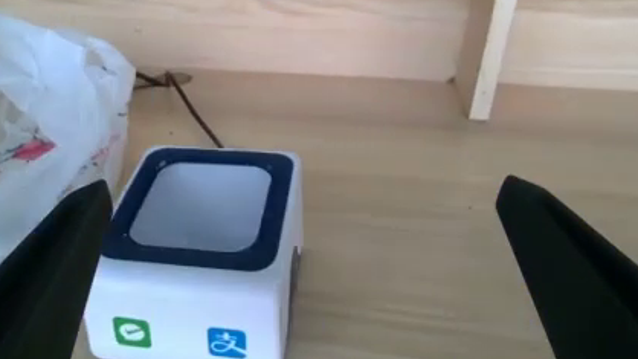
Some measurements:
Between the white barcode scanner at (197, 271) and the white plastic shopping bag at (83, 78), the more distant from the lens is the white plastic shopping bag.
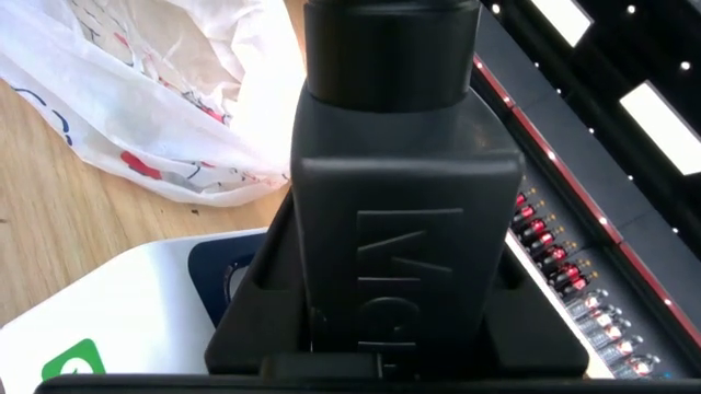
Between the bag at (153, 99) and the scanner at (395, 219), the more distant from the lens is the bag.
